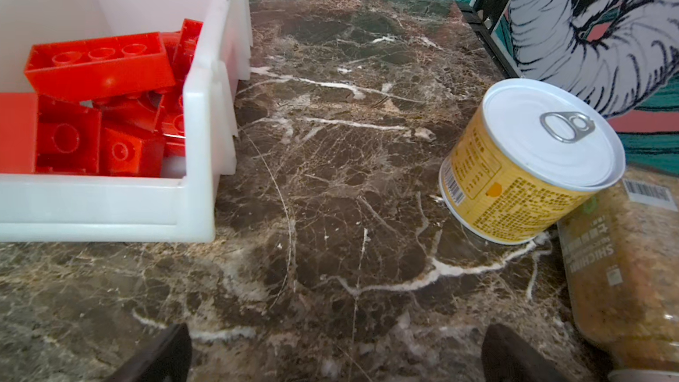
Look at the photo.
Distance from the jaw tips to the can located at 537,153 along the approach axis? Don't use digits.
eight centimetres
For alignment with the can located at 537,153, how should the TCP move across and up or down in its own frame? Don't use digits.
right: ten centimetres, up: three centimetres
